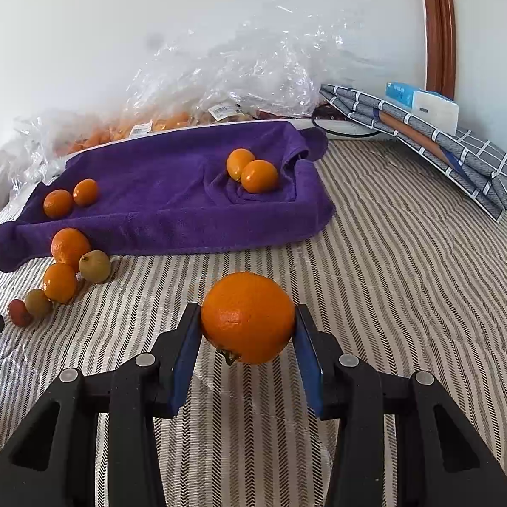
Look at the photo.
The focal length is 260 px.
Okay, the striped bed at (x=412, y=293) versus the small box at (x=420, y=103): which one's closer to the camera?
striped bed
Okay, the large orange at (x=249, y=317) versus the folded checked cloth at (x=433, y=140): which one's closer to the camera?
large orange
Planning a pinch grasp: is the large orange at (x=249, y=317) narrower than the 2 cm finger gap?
No
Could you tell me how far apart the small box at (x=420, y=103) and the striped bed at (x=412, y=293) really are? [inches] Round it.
12
